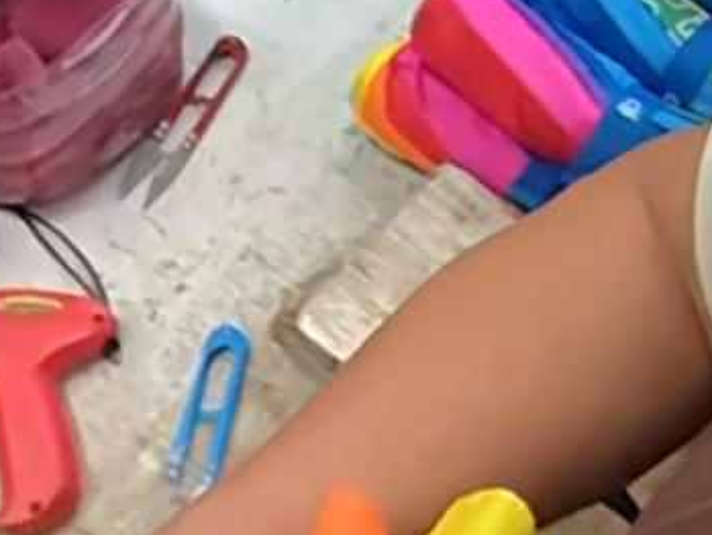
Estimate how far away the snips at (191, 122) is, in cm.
66.2
